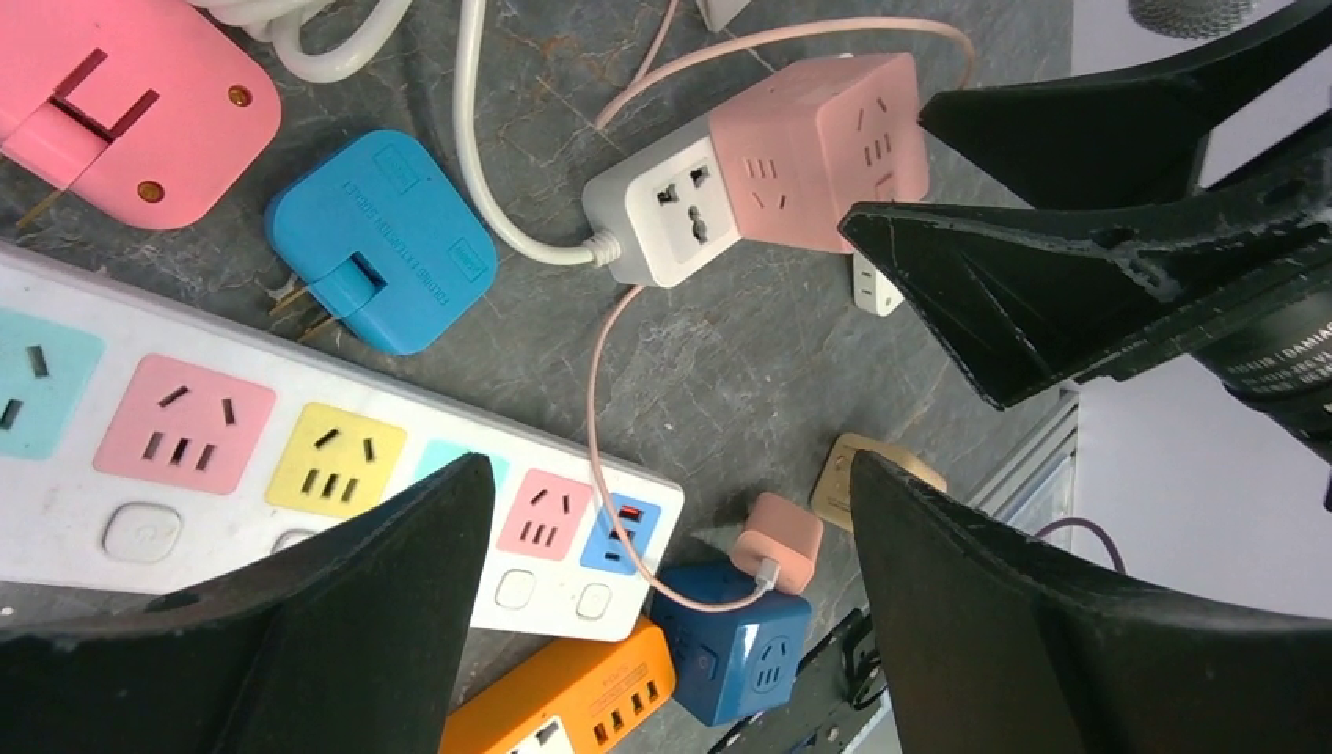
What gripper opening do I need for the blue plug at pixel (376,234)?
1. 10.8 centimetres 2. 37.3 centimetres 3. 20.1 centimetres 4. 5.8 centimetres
4.
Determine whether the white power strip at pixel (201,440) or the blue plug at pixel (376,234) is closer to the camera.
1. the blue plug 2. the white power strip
2.
